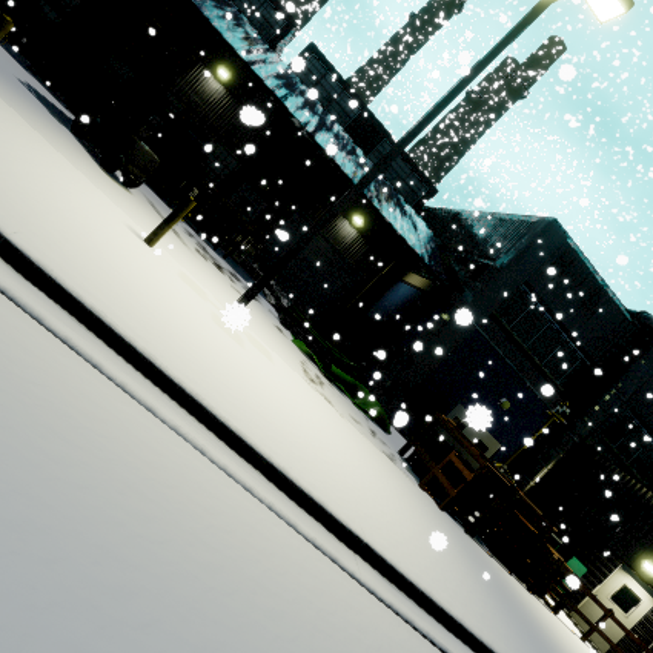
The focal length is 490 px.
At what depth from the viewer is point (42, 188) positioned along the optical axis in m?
6.29

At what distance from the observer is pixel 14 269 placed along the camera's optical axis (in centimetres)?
440

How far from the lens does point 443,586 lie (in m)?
7.28

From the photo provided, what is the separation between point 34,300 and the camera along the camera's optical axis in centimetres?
426

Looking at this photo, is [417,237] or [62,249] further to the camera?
[417,237]

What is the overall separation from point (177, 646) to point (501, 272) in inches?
724

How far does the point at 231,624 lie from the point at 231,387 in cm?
319

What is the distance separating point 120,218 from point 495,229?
59.1 feet

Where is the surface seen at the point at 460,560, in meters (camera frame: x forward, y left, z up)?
(9.61, -2.45, -4.26)

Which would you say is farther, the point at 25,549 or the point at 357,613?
the point at 357,613

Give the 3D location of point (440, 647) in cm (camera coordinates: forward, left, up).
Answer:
(610, -130, -368)

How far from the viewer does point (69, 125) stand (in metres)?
13.6

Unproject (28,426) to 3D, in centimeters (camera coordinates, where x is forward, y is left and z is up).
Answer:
(317, 193, -63)

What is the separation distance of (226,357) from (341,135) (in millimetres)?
18005

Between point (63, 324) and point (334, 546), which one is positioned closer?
point (63, 324)

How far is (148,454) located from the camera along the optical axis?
4073 millimetres

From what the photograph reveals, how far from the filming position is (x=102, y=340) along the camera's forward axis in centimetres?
474

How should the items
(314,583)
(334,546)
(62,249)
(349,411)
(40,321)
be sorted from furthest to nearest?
(349,411) > (334,546) > (62,249) > (314,583) > (40,321)

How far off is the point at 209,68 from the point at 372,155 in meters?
10.1

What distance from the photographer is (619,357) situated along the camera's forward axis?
70.8 ft

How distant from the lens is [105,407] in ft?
13.3

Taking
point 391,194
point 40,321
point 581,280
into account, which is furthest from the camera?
point 391,194

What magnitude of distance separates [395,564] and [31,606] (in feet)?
15.4
